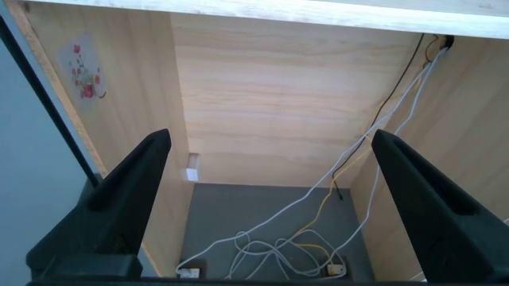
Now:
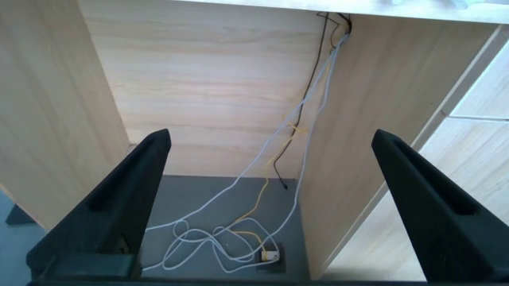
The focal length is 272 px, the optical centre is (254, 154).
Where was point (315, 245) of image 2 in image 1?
[388, 259]
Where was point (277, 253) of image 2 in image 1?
[343, 266]
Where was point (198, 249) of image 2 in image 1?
[263, 262]
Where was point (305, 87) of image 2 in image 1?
[383, 99]
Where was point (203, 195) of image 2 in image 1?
[259, 206]
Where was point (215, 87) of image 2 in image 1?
[290, 98]
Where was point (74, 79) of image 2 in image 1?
[165, 93]
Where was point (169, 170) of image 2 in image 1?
[221, 180]
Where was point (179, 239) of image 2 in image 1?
[242, 252]
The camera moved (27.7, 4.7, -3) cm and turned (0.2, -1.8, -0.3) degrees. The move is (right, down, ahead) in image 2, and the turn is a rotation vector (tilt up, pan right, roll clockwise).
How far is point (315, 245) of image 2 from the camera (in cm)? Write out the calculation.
Same point in image 1: (388, 259)
Lens distortion: small
Without the rotation = (388, 259) rotated by (-0.2, 1.8, 0.3) degrees = (398, 263)
Shift in x = 398 - 315 = 83 px
Pixels from centre = 398 - 254 = 144 px
Depth = (focal length * move right - pixels from centre * move ahead) / shift = (272 * 27.7 - 144 * (-3)) / 83 = (7534.4 - (-432)) / 83 = 7966.4 / 83 = 96.0 cm
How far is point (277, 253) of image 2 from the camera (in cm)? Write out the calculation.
Same point in image 1: (343, 266)
Lens distortion: small
Without the rotation = (343, 266) rotated by (-0.2, 1.8, 0.3) degrees = (352, 269)
Shift in x = 352 - 277 = 75 px
Pixels from centre = 352 - 254 = 98 px
Depth = (focal length * move right - pixels from centre * move ahead) / shift = (272 * 27.7 - 98 * (-3)) / 75 = (7534.4 - (-294)) / 75 = 7828.4 / 75 = 104.4 cm
